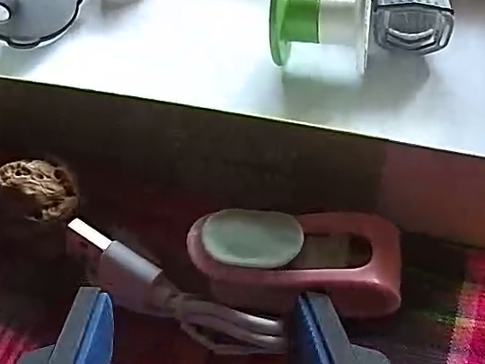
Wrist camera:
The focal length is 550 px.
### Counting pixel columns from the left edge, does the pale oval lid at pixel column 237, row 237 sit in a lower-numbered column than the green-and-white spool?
yes

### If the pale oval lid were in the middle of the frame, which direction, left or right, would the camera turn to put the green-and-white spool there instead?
right

